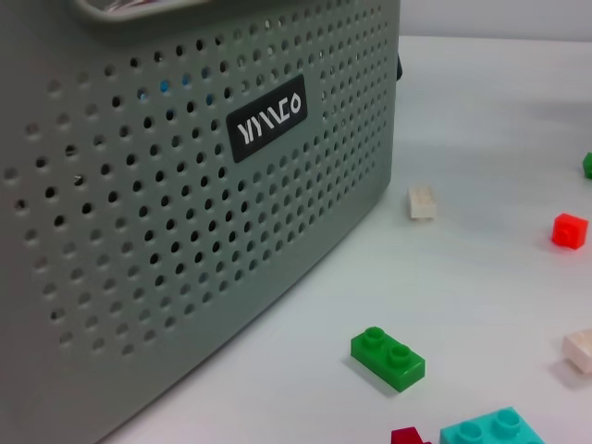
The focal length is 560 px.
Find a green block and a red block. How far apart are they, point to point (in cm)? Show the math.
Green block: pixel (387, 358), depth: about 25.1 cm
Red block: pixel (570, 228), depth: about 33.0 cm
Gap across the image: about 13.2 cm
Depth gap = 33.0 - 25.1 = 7.9 cm
Straight-line distance = sqrt(gap across the image^2 + depth gap^2) = sqrt(13.2^2 + 7.9^2) = 15.4 cm
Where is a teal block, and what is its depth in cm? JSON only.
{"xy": [502, 425], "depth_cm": 21.0}
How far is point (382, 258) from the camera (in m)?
0.341
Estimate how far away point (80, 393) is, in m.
0.208
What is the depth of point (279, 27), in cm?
24.6
